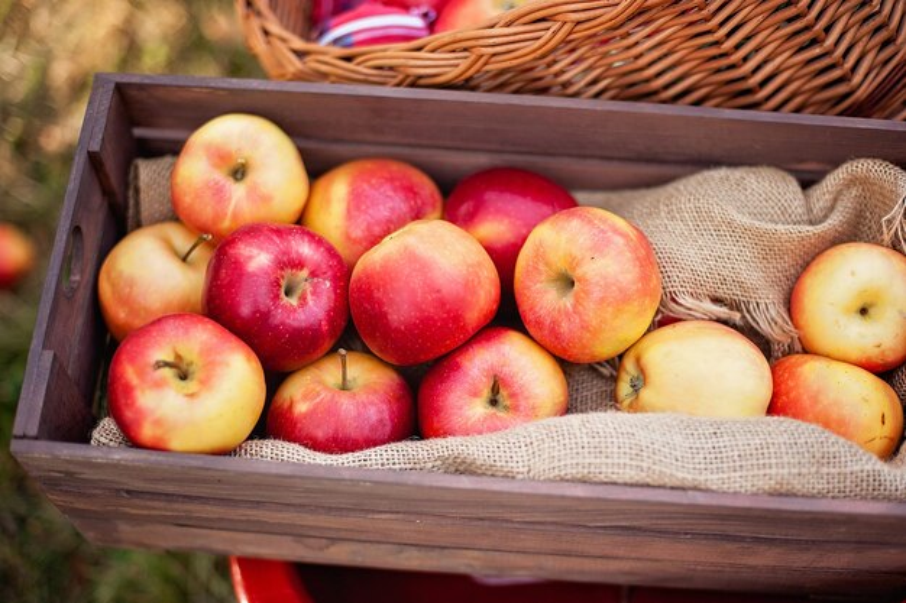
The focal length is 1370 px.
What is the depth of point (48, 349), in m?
0.71
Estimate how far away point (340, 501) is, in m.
0.69
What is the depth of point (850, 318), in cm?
75.6
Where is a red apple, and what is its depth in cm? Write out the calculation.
Position in the image: (185, 386)
Endpoints: (109, 373), (264, 398)
Size in the image = sqrt((264 - 109)**2 + (398 - 373)**2) = 157 px
Actual size ~ 8.0 cm
Depth = focal length * actual size / size in the image = 1370 * 8.0 / 157 = 69.8 cm
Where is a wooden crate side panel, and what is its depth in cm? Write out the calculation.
Position in the image: (71, 307)
Endpoints: (51, 437), (100, 87)
Size in the image = sqrt((100 - 51)**2 + (437 - 87)**2) = 353 px
Actual size ~ 19.1 cm
Depth = focal length * actual size / size in the image = 1370 * 19.1 / 353 = 74.1 cm
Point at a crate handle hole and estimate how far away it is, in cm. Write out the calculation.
Position in the image: (73, 262)
Endpoints: (68, 297), (77, 226)
Size in the image = sqrt((77 - 68)**2 + (297 - 226)**2) = 72 px
Actual size ~ 4.0 cm
Depth = focal length * actual size / size in the image = 1370 * 4.0 / 72 = 76.1 cm
